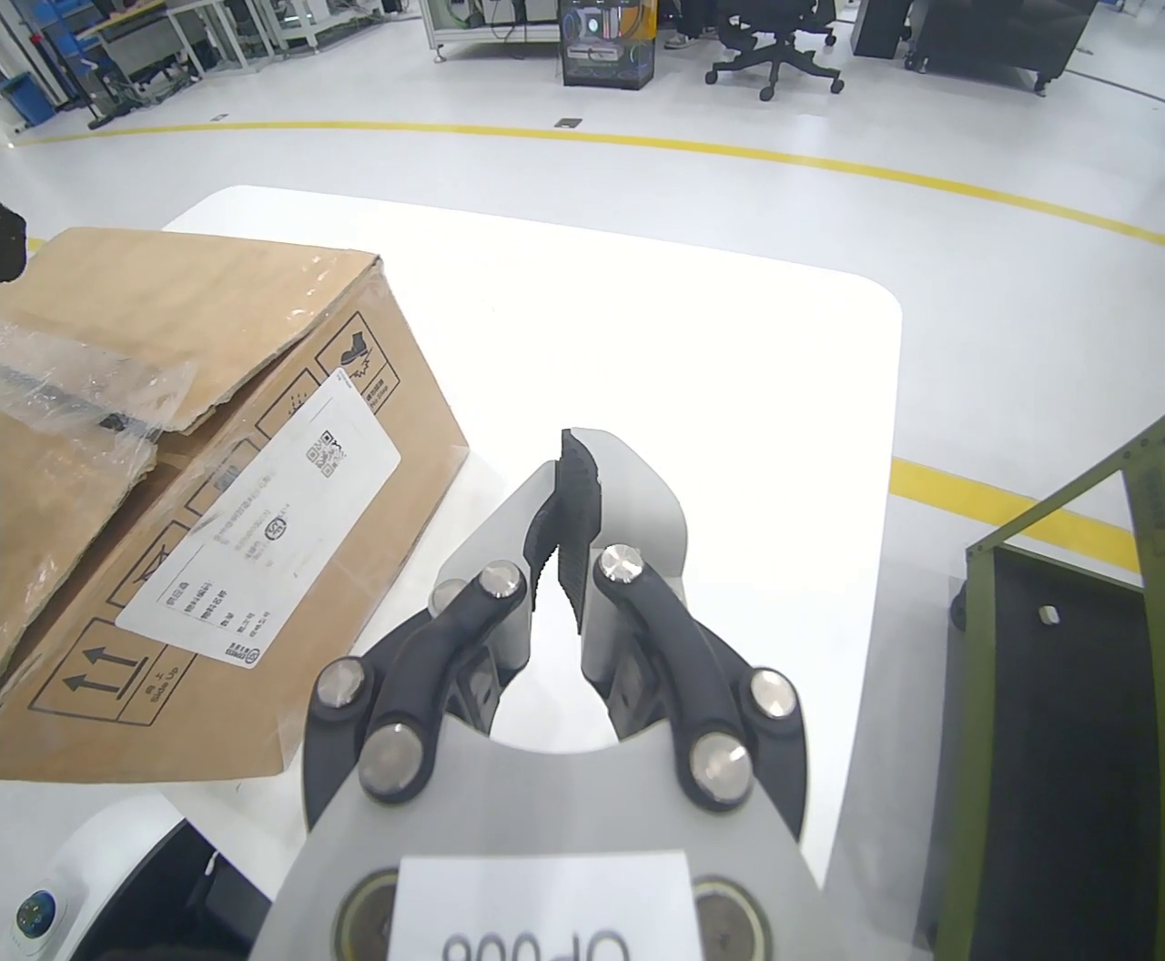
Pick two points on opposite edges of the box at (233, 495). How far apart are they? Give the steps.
Actual span ≈ 27.7 cm
Opposite edges: (233, 239), (233, 777)
Apparent span = 777 - 239 = 538 px
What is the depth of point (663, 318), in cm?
39.9
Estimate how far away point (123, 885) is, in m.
0.42
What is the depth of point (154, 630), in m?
0.15
